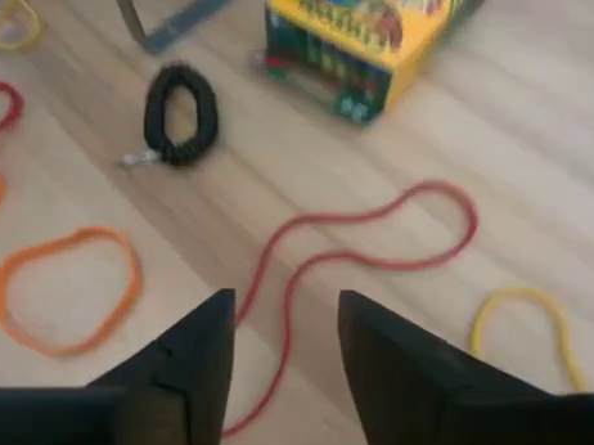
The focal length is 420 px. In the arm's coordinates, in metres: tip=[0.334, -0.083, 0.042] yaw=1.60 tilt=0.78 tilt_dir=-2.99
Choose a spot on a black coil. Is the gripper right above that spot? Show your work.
Black coil: at (176, 76)
Spot straight below the gripper: (300, 342)
Offset right in the picture ≈ -0.056 m
Offset up in the picture ≈ 0.130 m
Picture right, in the arm's axes = (cos(yaw), sin(yaw)) = (cos(1.60), sin(1.60)) = (-0.029, 1.000)
Picture up, in the arm's axes = (-sin(yaw), cos(yaw)) = (-1.000, -0.029)
Move = offset right × picture right + offset up × picture up = -0.056 × (-0.029, 1.000) + 0.130 × (-1.000, -0.029) = (-0.128, -0.060) m
New position = tip + move = (0.334, -0.083) + (-0.128, -0.060) = (0.206, -0.143) m
Distance to move = √((-0.128)² + (-0.060)²) = 0.141 m
Lined up (within 0.02 m)? 0.141 ≥ 0.02, so no
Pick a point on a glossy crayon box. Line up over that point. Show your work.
Glossy crayon box: at (349, 45)
Spot straight below the gripper: (300, 342)
Offset right in the picture ≈ 0.027 m
Offset up in the picture ≈ 0.122 m
Picture right, in the arm's axes = (cos(yaw), sin(yaw)) = (cos(1.60), sin(1.60)) = (-0.029, 1.000)
Picture up, in the arm's axes = (-sin(yaw), cos(yaw)) = (-1.000, -0.029)
Move = offset right × picture right + offset up × picture up = 0.027 × (-0.029, 1.000) + 0.122 × (-1.000, -0.029) = (-0.123, 0.023) m
New position = tip + move = (0.334, -0.083) + (-0.123, 0.023) = (0.211, -0.060) m
Distance to move = √((-0.123)² + 0.023²) = 0.125 m
Lined up before moving (within 0.02 m)? 0.125 ≥ 0.02, so no
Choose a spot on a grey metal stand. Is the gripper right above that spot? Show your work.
Grey metal stand: at (153, 40)
Spot straight below the gripper: (300, 342)
Offset right in the picture ≈ -0.073 m
Offset up in the picture ≈ 0.161 m
Picture right, in the arm's axes = (cos(yaw), sin(yaw)) = (cos(1.60), sin(1.60)) = (-0.029, 1.000)
Picture up, in the arm's axes = (-sin(yaw), cos(yaw)) = (-1.000, -0.029)
Move = offset right × picture right + offset up × picture up = -0.073 × (-0.029, 1.000) + 0.161 × (-1.000, -0.029) = (-0.159, -0.078) m
New position = tip + move = (0.334, -0.083) + (-0.159, -0.078) = (0.175, -0.161) m
Distance to move = √((-0.159)² + (-0.078)²) = 0.177 m
Lined up (within 0.02 m)? 0.177 ≥ 0.02, so no
